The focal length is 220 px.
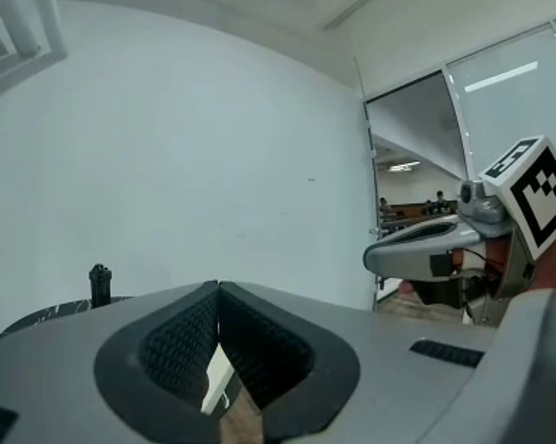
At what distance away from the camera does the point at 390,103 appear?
2.40 metres

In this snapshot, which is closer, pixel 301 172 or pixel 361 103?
pixel 301 172

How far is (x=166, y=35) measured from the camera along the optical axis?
98.0 cm

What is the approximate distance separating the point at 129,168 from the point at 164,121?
1.151 feet

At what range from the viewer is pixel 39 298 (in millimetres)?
681

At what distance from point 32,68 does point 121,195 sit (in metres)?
0.99

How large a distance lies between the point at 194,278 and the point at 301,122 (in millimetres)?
1406

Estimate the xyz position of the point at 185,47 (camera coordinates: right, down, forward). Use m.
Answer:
(-0.564, -1.170, 1.067)

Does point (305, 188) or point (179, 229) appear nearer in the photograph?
point (179, 229)

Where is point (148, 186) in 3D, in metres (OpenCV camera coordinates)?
(-0.690, -0.175, 1.010)

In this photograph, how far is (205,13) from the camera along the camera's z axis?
48.31 inches

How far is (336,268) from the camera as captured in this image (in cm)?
191.8

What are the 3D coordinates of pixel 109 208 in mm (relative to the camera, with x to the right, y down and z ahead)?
(-852, -42, 893)

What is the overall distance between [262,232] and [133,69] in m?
1.34

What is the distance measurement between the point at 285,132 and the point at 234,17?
118.7 cm

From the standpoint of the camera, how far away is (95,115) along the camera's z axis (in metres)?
0.79

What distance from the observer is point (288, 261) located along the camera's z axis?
160.4 centimetres

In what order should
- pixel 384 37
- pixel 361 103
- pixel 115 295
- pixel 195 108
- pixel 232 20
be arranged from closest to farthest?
1. pixel 115 295
2. pixel 195 108
3. pixel 232 20
4. pixel 384 37
5. pixel 361 103

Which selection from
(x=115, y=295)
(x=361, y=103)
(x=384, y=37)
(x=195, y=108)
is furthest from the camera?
(x=361, y=103)

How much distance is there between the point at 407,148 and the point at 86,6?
361.9 cm

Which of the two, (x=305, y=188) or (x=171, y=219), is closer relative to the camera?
(x=171, y=219)

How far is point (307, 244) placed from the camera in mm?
1708

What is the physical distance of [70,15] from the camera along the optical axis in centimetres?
56.0
